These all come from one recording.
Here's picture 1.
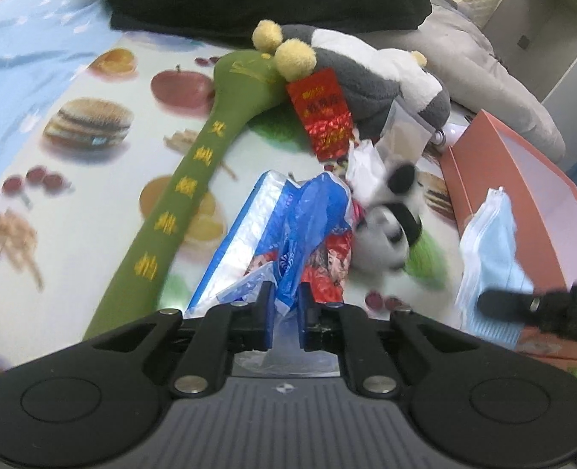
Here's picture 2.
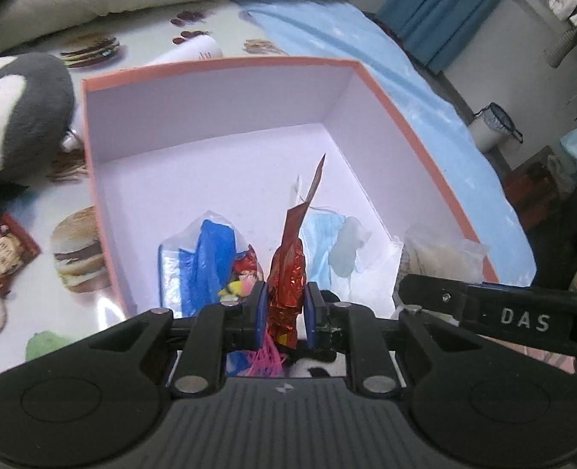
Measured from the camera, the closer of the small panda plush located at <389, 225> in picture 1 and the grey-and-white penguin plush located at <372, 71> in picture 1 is the small panda plush.
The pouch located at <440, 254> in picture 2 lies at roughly 16.6 cm from the camera.
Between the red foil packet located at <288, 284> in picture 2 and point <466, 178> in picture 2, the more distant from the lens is point <466, 178> in picture 2.
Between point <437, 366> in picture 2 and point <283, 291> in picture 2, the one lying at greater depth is point <283, 291> in picture 2.
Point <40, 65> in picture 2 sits 20.5 cm from the camera.
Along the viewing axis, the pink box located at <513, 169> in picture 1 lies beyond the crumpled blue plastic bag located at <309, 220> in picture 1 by 13.6 cm.
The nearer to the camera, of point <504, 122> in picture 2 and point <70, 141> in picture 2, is point <70, 141> in picture 2.
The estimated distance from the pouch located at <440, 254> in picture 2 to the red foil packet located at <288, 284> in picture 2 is 8.8 cm.
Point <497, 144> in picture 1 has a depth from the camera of 34.7 cm.
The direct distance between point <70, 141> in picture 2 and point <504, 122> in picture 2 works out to 206.5 cm.
